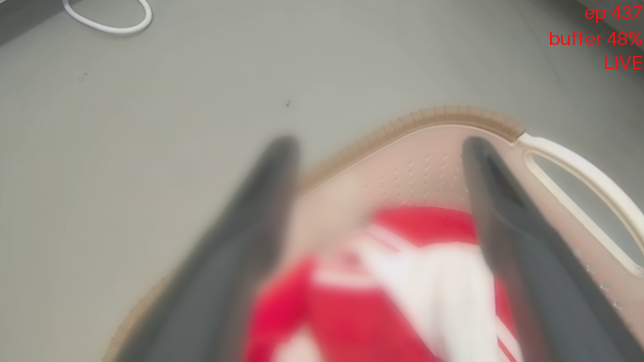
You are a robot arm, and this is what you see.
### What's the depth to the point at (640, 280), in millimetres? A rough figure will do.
about 226 millimetres

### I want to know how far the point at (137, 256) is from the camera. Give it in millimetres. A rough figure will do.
about 448 millimetres

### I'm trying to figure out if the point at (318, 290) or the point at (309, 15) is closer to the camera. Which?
the point at (318, 290)

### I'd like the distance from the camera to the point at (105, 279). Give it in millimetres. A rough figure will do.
about 445 millimetres

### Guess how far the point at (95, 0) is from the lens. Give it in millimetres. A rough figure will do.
about 580 millimetres

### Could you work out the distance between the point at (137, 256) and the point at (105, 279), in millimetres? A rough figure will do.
about 33 millimetres

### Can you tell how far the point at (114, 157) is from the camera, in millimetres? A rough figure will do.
about 491 millimetres

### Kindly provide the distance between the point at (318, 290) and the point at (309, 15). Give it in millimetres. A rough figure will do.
about 343 millimetres

